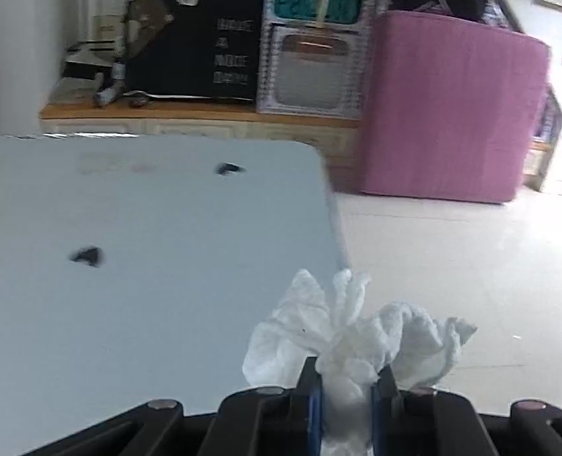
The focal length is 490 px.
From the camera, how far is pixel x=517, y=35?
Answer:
Roughly 1.71 m.
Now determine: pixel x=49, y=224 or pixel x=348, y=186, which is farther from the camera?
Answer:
That's pixel x=348, y=186.
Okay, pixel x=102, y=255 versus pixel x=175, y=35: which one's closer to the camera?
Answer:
It's pixel x=102, y=255.
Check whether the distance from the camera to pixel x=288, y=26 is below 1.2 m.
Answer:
nope
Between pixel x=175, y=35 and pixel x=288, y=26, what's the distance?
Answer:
Estimated: 0.50 m.
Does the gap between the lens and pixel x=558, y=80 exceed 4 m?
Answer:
nope
